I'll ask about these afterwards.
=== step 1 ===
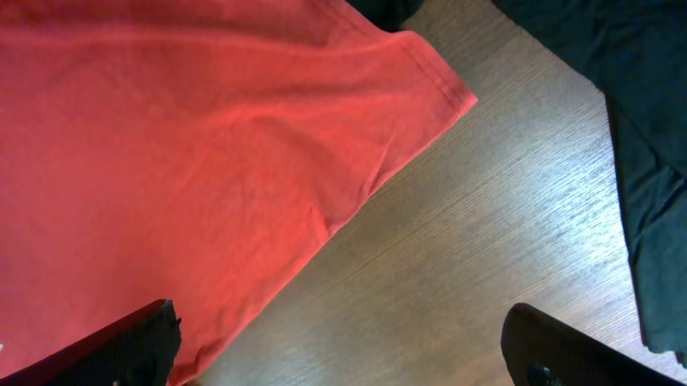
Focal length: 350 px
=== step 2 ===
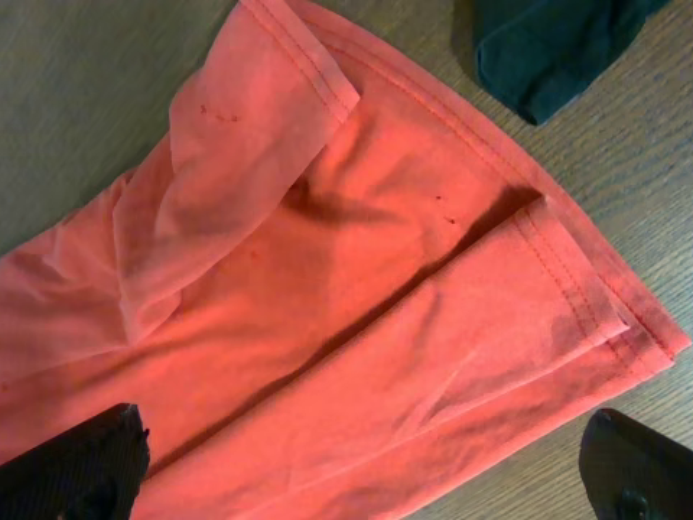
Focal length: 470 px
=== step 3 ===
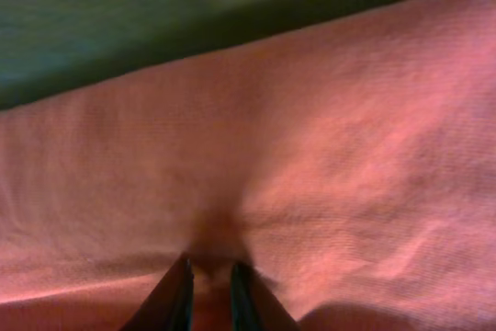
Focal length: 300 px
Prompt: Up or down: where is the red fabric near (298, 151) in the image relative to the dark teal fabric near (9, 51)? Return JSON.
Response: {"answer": "down"}

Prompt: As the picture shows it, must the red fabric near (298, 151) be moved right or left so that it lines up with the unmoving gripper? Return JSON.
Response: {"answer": "left"}

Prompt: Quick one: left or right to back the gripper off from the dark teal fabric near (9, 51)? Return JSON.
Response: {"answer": "right"}

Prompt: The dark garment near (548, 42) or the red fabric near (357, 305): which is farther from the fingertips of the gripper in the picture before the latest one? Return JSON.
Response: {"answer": "dark garment"}

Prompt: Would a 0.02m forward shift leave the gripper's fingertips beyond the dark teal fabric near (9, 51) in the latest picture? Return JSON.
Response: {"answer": true}

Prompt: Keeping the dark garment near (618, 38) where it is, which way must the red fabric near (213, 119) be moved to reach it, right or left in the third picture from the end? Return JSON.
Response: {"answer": "right"}

